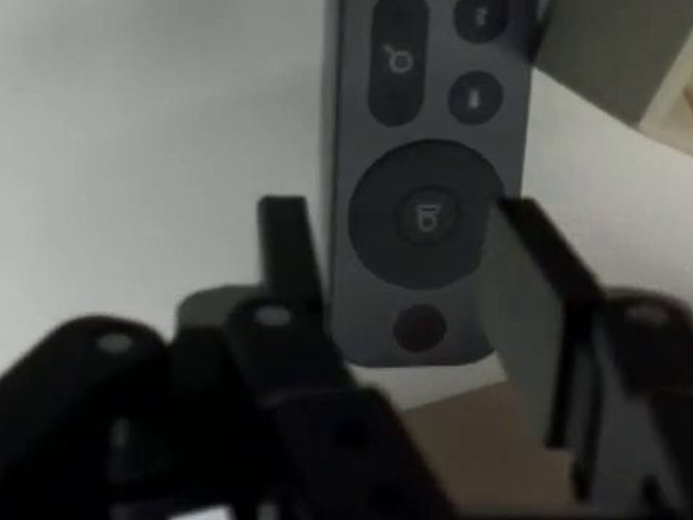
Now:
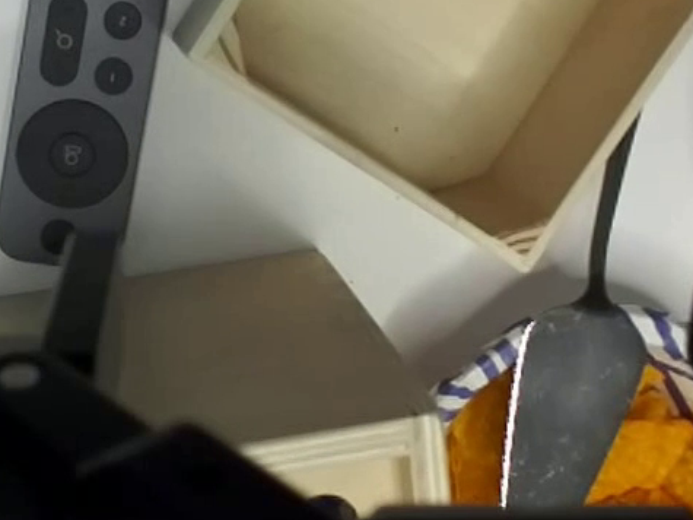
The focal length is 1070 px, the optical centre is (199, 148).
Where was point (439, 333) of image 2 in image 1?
out of view
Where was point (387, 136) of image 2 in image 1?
out of view
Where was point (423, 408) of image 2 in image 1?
out of view
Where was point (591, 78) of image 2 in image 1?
out of view
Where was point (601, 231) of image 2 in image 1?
out of view
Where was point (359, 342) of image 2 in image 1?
out of view
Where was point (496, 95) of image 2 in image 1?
out of view
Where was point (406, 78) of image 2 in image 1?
out of view
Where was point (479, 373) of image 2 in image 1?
out of view
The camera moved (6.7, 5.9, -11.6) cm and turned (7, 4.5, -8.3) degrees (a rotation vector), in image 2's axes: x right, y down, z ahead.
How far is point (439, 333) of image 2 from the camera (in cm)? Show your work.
Match in image 1: out of view, so can't triangulate
Depth ≈ 41.2 cm
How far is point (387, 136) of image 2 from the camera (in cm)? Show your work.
Match in image 1: out of view, so can't triangulate
Depth ≈ 39.2 cm
